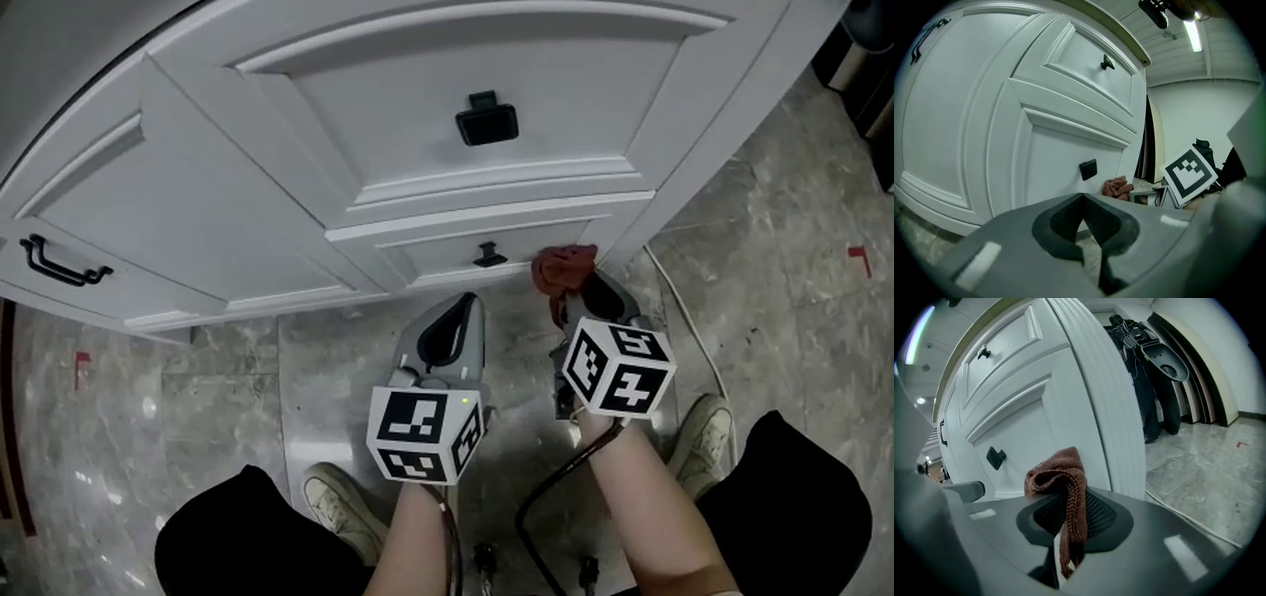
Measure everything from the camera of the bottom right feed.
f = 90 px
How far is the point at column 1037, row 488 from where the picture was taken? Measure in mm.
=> 83 mm
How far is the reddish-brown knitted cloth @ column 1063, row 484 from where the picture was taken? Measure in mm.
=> 91 mm
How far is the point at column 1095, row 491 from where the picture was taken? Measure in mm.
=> 89 mm
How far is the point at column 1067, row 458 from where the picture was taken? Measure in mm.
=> 102 mm
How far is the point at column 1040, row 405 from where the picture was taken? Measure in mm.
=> 92 mm
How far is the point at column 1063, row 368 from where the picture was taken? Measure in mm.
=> 78 mm
